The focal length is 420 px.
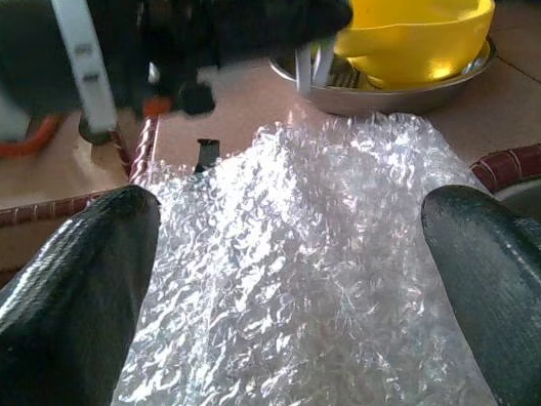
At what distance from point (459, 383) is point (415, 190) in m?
0.081

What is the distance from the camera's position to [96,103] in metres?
0.163

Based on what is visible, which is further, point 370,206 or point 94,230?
point 370,206

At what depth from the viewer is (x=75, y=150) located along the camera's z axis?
0.527 metres

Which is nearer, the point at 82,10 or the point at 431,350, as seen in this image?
the point at 431,350

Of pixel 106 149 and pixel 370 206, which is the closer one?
pixel 370 206

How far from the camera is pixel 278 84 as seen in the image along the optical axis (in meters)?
0.341

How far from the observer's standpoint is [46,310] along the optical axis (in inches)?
2.26

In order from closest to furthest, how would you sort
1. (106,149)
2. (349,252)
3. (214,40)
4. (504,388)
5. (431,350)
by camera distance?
1. (504,388)
2. (431,350)
3. (349,252)
4. (214,40)
5. (106,149)

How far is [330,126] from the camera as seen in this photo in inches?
8.29

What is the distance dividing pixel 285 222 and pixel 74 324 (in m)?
0.111

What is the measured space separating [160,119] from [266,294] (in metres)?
0.219

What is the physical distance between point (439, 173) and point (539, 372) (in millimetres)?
126

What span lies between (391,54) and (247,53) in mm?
135

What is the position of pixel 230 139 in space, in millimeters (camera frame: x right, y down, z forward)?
(-28, -43, 279)

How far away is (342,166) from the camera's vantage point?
187 mm

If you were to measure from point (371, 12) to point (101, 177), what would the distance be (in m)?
0.334

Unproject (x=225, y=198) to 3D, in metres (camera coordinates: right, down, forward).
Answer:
(-0.021, -0.002, 0.189)

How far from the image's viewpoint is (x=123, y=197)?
87 millimetres

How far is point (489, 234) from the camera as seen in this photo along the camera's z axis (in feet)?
0.239

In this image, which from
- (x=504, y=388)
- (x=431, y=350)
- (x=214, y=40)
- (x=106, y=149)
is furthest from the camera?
(x=106, y=149)

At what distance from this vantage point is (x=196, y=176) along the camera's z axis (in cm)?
21.2

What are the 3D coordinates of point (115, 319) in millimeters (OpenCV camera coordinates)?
(-26, 20, 71)
